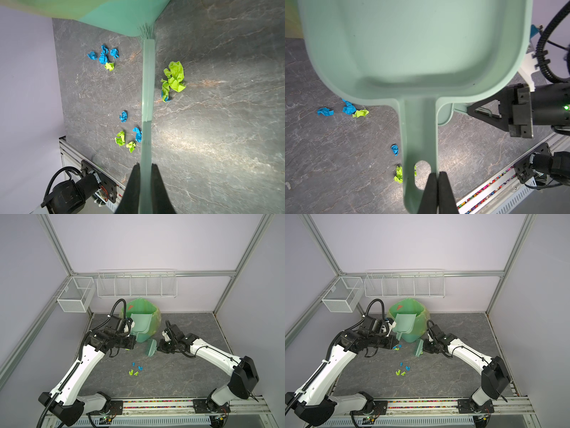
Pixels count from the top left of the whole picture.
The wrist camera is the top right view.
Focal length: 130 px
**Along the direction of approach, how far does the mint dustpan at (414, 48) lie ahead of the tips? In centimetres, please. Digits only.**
4.8

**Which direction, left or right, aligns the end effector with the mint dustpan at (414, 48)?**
left

